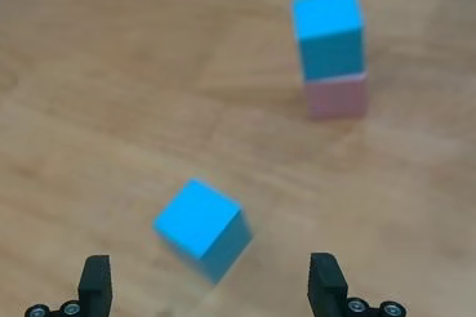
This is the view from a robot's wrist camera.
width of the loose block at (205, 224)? I'd put it at 0.042 metres.
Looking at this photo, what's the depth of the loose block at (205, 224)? It's about 0.223 metres away.
